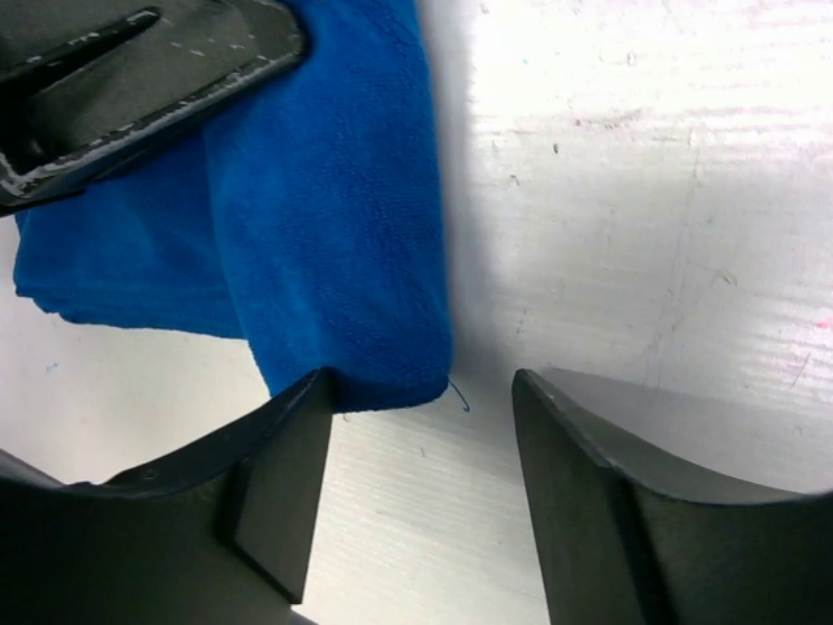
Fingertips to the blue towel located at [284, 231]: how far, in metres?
Approx. 0.060 m.
